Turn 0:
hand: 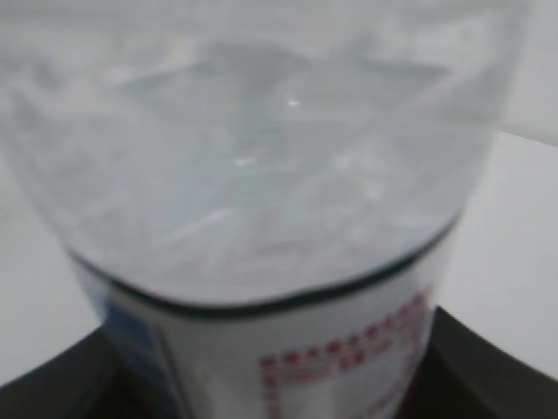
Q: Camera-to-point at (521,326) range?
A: 0.25 meters.
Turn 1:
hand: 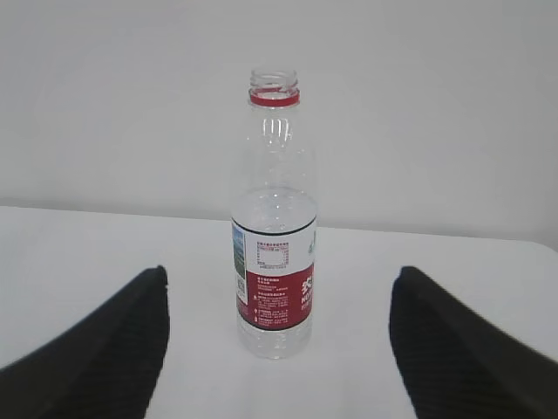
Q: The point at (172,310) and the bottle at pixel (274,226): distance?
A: 0.17 meters.
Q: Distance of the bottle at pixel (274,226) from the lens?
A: 0.28 meters.
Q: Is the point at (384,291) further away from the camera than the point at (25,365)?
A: Yes.
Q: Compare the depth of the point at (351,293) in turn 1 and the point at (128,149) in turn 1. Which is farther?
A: The point at (128,149) in turn 1.
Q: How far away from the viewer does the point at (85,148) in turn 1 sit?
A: 0.51 meters.
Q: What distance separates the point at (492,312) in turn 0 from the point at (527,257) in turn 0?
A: 0.06 meters.
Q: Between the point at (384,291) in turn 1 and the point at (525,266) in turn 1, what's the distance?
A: 0.16 meters.
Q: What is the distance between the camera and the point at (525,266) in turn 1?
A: 0.44 meters.
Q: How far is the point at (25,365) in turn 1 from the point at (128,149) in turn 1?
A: 0.46 meters.
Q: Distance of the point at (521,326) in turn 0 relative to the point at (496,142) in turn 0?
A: 0.22 meters.
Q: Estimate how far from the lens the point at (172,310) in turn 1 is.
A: 0.39 meters.
